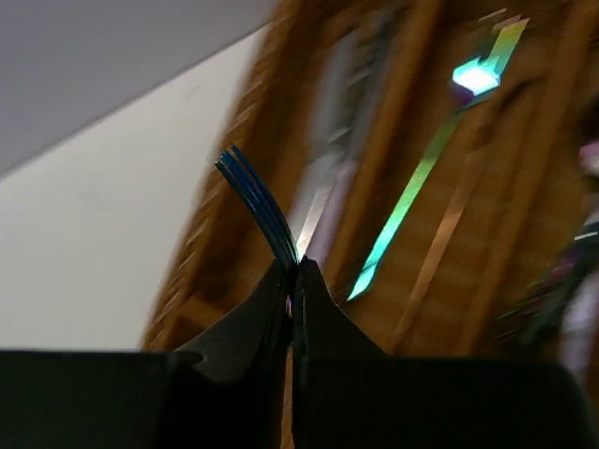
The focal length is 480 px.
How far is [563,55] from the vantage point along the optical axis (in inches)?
10.69

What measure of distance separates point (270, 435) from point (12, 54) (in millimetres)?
378

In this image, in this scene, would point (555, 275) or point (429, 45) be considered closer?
point (555, 275)

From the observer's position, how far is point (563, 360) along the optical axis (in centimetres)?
27.3

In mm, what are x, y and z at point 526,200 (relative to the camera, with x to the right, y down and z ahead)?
(136, -15, 281)

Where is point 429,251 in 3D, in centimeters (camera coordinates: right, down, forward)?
(8.8, 1.8, 31.9)

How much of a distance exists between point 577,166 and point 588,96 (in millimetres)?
47

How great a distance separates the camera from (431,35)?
12.23 inches

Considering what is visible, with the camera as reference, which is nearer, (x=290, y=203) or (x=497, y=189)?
(x=497, y=189)

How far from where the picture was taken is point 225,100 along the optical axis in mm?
403

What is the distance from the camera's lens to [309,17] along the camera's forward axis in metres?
0.349

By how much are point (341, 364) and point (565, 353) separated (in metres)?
0.293

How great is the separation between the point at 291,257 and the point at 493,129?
0.781 ft

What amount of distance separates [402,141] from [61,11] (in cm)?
25.1

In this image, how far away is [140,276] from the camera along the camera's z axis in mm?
402

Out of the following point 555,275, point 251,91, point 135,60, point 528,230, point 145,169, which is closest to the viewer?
point 555,275

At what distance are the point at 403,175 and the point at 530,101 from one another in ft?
0.318

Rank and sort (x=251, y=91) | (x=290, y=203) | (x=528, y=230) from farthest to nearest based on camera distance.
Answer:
(x=290, y=203) → (x=251, y=91) → (x=528, y=230)

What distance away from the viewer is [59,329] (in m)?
0.421

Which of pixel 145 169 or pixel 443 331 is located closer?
pixel 443 331

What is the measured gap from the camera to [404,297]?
12.59 inches

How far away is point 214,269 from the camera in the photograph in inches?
13.53

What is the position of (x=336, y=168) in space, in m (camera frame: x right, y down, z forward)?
(0.027, -0.040, 0.343)
